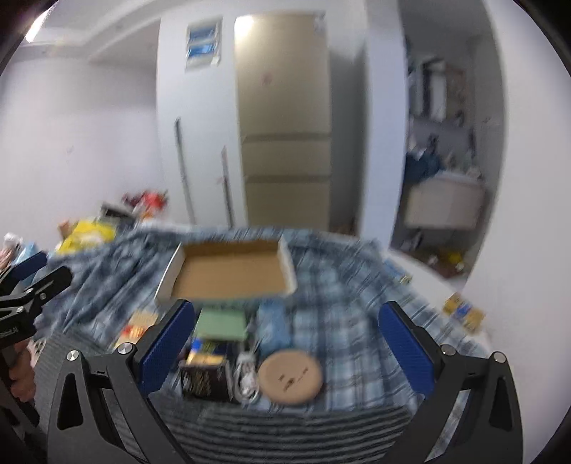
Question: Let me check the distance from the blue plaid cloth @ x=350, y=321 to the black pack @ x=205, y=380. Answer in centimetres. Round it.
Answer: 23 cm

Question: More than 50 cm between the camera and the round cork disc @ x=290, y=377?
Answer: No

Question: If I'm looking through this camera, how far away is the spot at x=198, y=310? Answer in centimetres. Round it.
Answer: 33 cm

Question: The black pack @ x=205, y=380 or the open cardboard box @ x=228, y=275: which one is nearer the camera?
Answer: The black pack

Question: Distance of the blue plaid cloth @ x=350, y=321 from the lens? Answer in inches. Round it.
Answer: 13 in

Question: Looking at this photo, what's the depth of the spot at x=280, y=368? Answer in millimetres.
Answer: 238 mm

